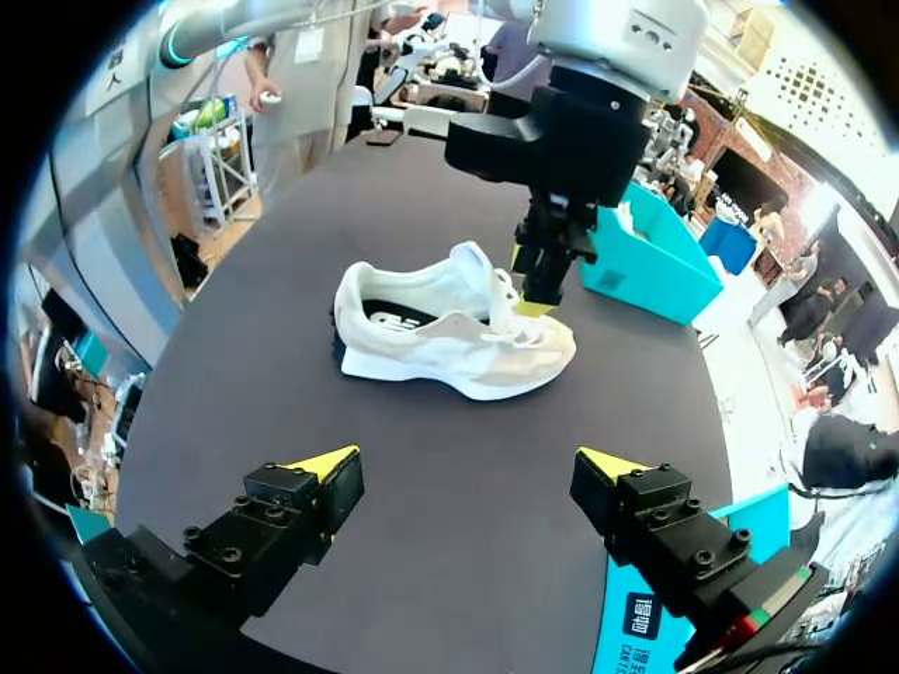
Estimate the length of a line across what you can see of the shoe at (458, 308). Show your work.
Actual size ≈ 14.9 cm
Edges: (444, 382), (471, 241)
Apparent size = √((471 − 444)² + (382 − 241)²) = 144 px
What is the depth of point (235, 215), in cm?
142.5
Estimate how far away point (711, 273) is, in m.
0.470
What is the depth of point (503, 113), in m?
1.470
